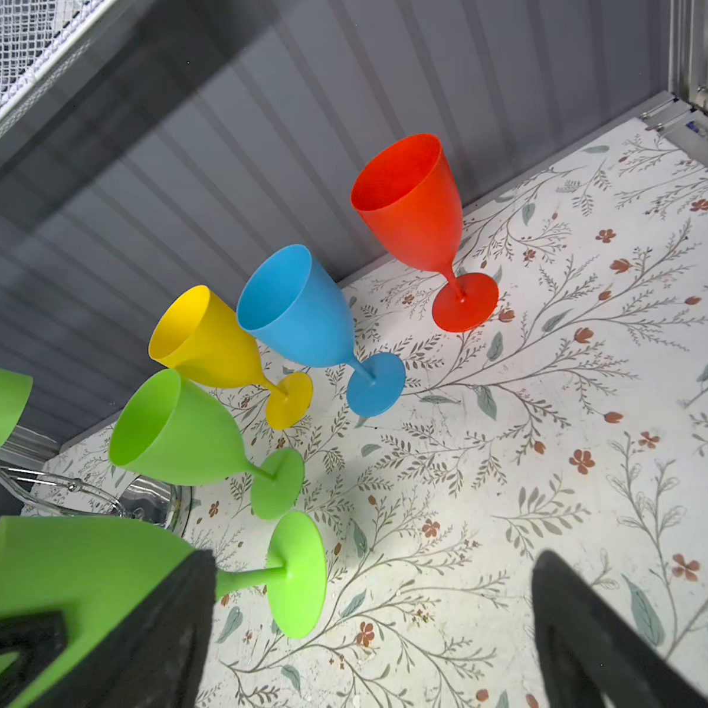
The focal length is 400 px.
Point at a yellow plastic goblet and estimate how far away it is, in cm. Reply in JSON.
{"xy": [199, 343], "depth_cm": 36.9}
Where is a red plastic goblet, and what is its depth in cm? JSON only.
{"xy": [422, 185], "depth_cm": 29.4}
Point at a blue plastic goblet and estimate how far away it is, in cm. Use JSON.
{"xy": [293, 311], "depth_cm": 30.3}
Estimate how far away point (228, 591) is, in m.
0.26
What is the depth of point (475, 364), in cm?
38.9
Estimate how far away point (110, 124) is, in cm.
43.2
